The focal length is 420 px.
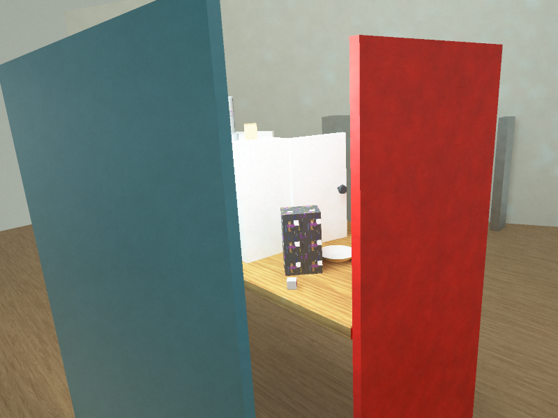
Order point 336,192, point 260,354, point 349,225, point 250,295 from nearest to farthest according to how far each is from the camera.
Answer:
point 336,192
point 349,225
point 260,354
point 250,295

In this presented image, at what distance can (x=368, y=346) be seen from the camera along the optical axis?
0.836 metres

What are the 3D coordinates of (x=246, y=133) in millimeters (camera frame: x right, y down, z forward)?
(-93, -216, 1208)

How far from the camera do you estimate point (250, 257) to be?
3.901 ft

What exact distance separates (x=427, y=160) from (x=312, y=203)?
44.3cm

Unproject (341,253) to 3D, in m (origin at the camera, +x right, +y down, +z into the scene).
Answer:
(0.177, 0.128, 1.203)

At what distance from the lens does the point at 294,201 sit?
4.027 ft

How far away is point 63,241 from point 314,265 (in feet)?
2.460

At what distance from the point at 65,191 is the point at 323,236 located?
0.738 m

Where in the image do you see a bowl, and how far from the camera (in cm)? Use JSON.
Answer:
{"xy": [337, 253], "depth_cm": 120.8}

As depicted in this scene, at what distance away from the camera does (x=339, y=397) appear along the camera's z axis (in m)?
1.895

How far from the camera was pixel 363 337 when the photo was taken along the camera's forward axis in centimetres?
81.9

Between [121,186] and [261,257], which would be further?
[261,257]

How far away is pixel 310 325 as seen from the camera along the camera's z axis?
2483 millimetres

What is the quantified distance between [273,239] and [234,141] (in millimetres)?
301

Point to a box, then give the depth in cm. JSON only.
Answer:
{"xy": [250, 131], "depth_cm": 120.7}

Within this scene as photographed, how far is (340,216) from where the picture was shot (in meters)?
1.314

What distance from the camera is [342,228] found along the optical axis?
132.7 cm
